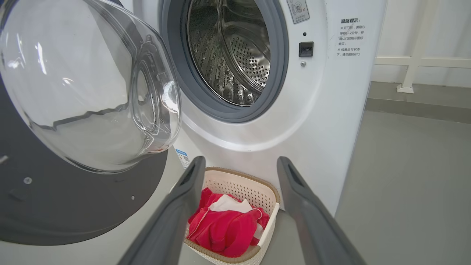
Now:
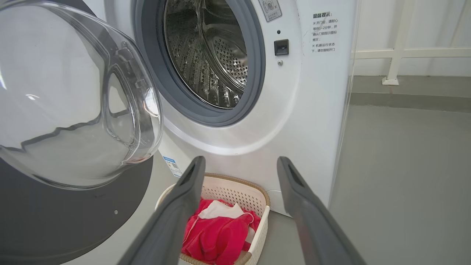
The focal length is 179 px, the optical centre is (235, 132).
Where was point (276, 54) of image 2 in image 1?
[299, 55]
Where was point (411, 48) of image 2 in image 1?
[428, 57]
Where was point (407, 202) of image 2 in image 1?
[415, 210]
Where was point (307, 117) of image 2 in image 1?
[325, 118]
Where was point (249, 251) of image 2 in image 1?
[259, 245]
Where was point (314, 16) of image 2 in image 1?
[342, 21]
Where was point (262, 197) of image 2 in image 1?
[272, 194]
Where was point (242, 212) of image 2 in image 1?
[251, 208]
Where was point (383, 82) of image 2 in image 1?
[398, 89]
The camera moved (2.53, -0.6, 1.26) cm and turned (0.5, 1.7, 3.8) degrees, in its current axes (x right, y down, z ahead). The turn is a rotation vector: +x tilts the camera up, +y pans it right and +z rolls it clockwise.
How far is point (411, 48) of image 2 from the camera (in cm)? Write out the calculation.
In image 1: (428, 57)
Lens distortion: too large to triangulate
Depth by eye ≈ 85.7 cm
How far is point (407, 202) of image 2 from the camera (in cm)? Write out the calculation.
In image 1: (415, 210)
Lens distortion: too large to triangulate
Depth by eye ≈ 50.6 cm
